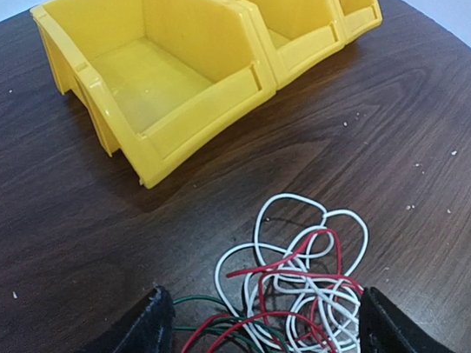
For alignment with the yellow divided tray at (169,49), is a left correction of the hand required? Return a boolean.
True
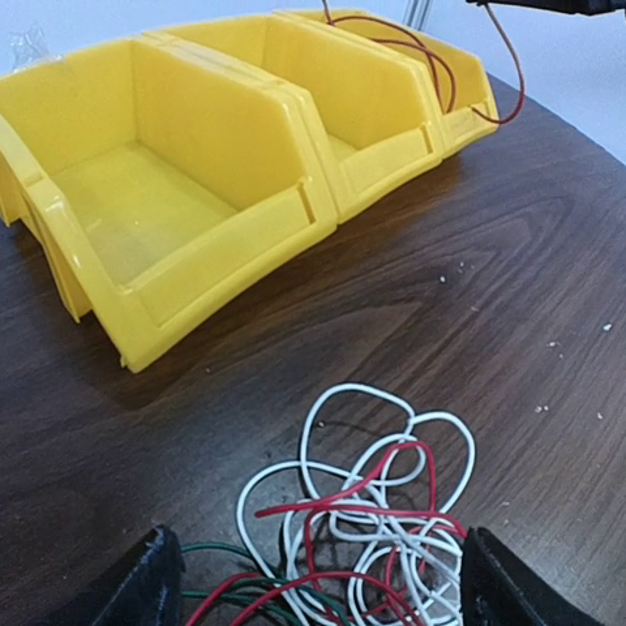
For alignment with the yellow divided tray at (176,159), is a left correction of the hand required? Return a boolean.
True
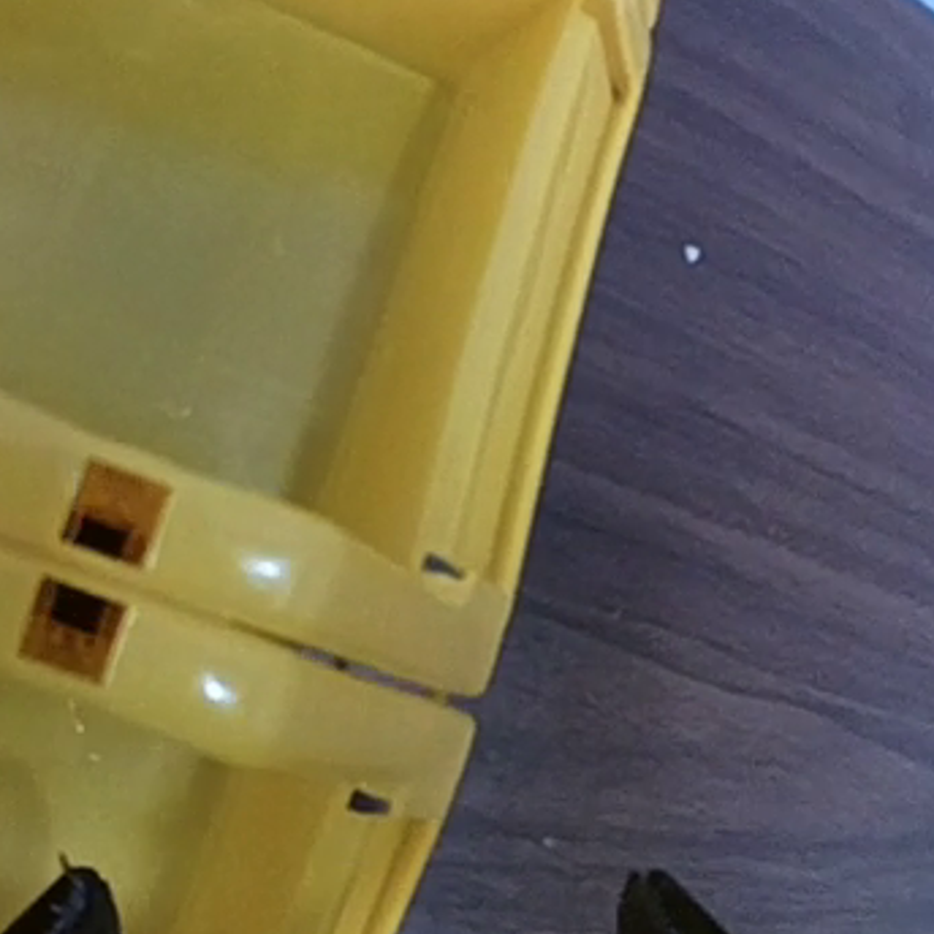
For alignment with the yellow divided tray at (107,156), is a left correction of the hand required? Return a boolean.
True
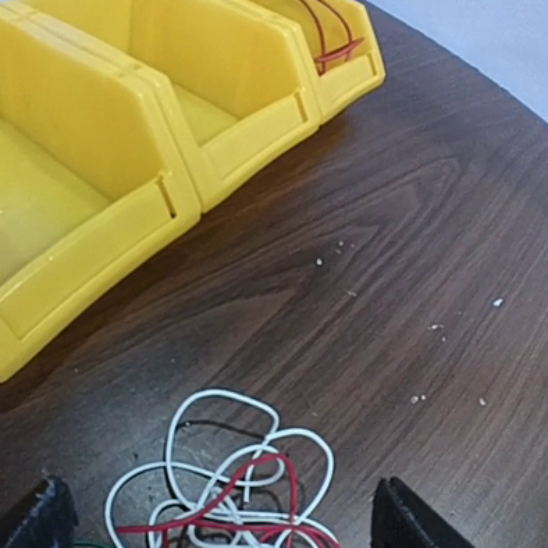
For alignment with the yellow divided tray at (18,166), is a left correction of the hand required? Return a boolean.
True
